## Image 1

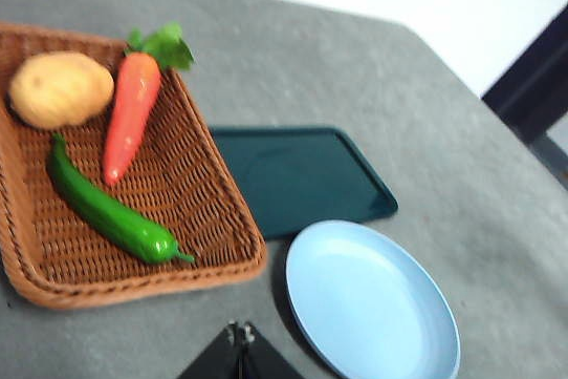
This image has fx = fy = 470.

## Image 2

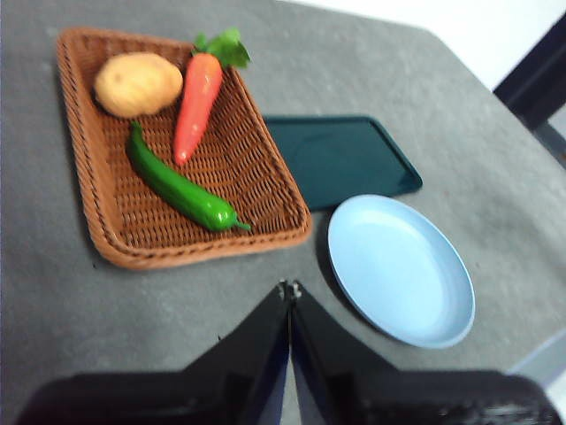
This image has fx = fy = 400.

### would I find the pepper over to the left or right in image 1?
left

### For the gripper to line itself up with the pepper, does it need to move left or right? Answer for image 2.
left

